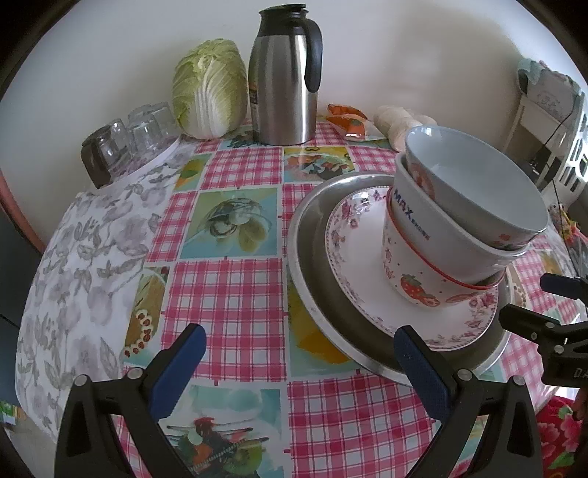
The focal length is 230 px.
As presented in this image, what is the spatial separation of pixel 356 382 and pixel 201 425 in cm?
13.7

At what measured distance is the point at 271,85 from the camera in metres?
0.285

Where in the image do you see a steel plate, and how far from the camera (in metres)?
(305, 254), 0.166 metres

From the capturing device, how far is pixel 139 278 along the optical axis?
0.703 feet

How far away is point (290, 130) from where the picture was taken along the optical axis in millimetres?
352

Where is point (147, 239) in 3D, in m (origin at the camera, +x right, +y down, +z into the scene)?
(-0.195, -0.024, 0.245)

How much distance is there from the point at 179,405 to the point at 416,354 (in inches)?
7.40

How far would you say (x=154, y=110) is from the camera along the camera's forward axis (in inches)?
12.90

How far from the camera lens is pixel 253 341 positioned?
0.185 meters

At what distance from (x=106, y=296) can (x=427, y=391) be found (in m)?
0.311

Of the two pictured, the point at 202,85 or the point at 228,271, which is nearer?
the point at 228,271

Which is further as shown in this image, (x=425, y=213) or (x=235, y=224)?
(x=235, y=224)

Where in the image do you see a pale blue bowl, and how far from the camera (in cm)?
(478, 184), 13.0 cm

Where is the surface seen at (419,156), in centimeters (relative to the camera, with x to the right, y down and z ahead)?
(8.2, -6.9, 12.5)

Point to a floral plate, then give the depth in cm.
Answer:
[353,265], 18.6 cm

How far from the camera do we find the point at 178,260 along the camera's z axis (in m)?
0.230

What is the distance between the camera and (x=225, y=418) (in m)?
0.144

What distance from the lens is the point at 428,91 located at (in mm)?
413

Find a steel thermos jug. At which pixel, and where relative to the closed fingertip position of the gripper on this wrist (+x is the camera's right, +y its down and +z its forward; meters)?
(283, 74), offset (-0.022, -0.327, 0.139)

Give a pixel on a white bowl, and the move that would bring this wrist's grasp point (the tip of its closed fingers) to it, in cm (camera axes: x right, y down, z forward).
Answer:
[434, 235], offset (7.2, -4.7, -2.7)

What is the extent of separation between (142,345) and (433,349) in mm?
252

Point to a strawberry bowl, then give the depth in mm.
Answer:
(408, 279), 140 mm

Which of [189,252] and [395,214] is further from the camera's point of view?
[189,252]
